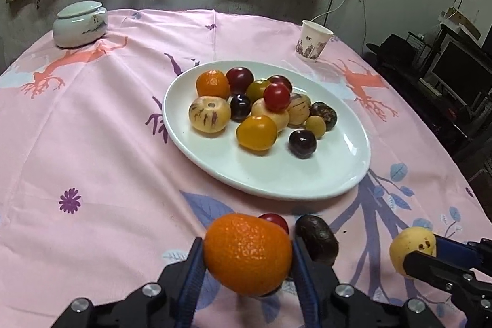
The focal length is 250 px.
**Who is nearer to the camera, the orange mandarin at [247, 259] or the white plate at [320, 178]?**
the orange mandarin

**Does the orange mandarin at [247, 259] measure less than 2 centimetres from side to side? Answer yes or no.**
no

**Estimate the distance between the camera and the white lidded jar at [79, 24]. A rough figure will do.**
35 centimetres

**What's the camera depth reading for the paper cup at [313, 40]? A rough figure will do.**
45 centimetres

